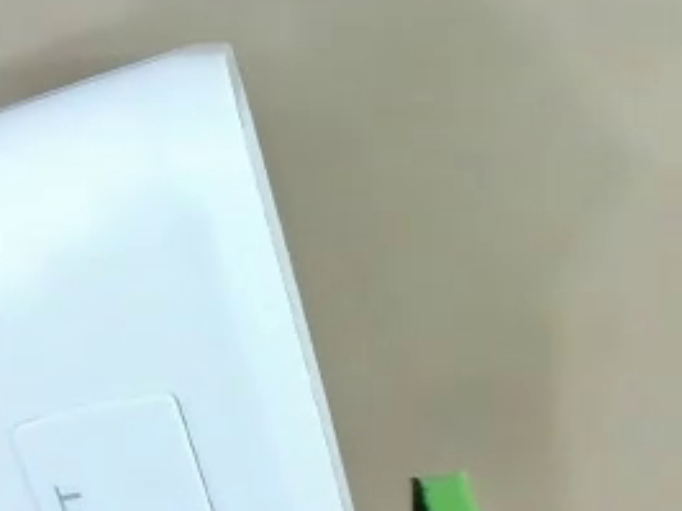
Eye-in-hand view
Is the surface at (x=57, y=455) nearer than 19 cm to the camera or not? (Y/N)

Y.

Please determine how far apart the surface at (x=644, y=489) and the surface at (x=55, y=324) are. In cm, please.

15.3 cm.

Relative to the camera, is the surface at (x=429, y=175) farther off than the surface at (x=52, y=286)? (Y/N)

Y.

